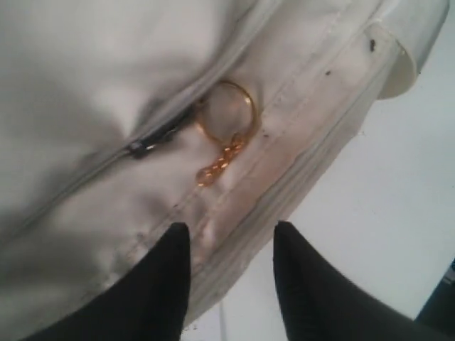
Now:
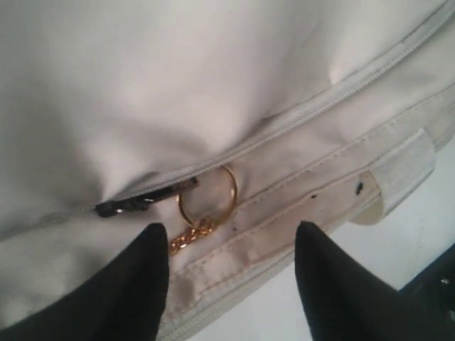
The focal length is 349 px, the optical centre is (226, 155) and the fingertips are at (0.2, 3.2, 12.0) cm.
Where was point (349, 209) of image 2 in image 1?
[369, 69]
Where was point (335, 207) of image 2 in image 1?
[353, 76]
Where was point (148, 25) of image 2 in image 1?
out of view
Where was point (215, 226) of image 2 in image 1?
[246, 139]
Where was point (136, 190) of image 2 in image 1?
[154, 124]
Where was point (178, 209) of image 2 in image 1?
[204, 132]
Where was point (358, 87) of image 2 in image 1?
out of view
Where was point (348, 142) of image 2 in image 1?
[338, 8]
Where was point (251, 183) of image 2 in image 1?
[264, 89]
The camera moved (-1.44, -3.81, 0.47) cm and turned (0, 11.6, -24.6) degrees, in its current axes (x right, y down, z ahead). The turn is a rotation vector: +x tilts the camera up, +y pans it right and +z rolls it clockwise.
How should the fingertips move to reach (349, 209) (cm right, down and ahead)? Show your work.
In image 1: (369, 69)
Lens distortion: small
Without the rotation = (369, 69) rotated by (0, -11.6, 24.6) degrees = (314, 123)
Disparity in y = 123 − 209 = -86 px
Pixels from centre = 123 − 155 = -32 px
Depth = (focal length × move down − pixels from centre × move ahead) / disparity = (349 × (-3.81) − (-32) × 0.47) / (-86) = (-1329.69 − (-15.04)) / (-86) = -1314.65 / (-86) = 15.3 cm
Right of the camera = (x − centre x) × depth / focal length = (349 − 226) × 15.3 / 349 = 5.4 cm
Down from the camera = (y − centre y) × depth / focal length = (209 − 155) × 15.3 / 349 = 2.4 cm
Offset = (right, down, depth) − fingertips = (5.4, 2.4, 15.3) − (0.2, 3.2, 12.0) = (5.2, -0.8, 3.3) cm
Would closing now pinch that exact spot? no
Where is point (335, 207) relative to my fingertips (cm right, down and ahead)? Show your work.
In image 1: (353, 76)
Lens distortion: small
Without the rotation = (353, 76) rotated by (0, -11.6, 24.6) degrees = (299, 123)
Disparity in y = 123 − 207 = -84 px
Pixels from centre = 123 − 155 = -32 px
Depth = (focal length × move down − pixels from centre × move ahead) / disparity = (349 × (-3.81) − (-32) × 0.47) / (-84) = (-1329.69 − (-15.04)) / (-84) = -1314.65 / (-84) = 15.7 cm
Right of the camera = (x − centre x) × depth / focal length = (335 − 226) × 15.7 / 349 = 4.9 cm
Down from the camera = (y − centre y) × depth / focal length = (207 − 155) × 15.7 / 349 = 2.3 cm
Offset = (right, down, depth) − fingertips = (4.9, 2.3, 15.7) − (0.2, 3.2, 12.0) = (4.7, -0.9, 3.7) cm
Would closing now pinch that exact spot? no
